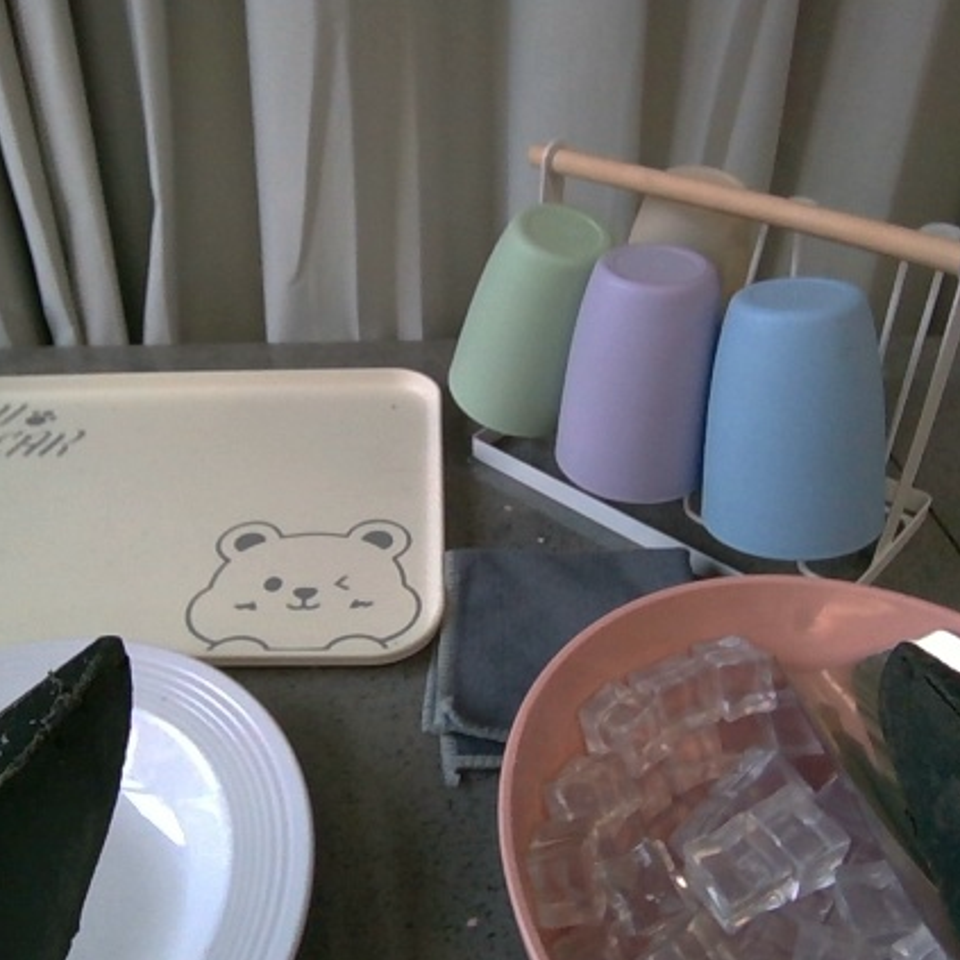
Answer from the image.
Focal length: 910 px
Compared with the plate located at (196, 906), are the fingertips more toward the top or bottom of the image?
Top.
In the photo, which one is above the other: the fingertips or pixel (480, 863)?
The fingertips.
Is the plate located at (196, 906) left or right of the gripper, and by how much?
3.5 inches left.
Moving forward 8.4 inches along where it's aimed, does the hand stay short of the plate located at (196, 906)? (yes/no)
No.
